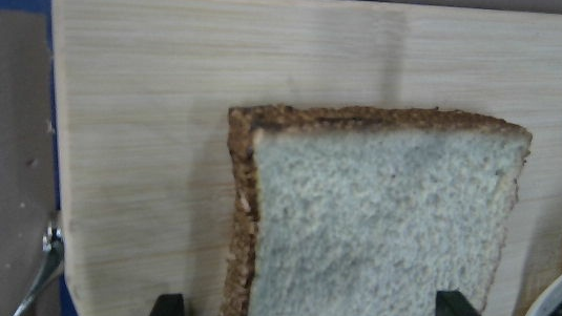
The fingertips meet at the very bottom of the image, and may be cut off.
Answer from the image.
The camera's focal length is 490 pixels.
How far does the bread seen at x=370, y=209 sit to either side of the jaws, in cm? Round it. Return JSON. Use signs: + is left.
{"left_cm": -2}

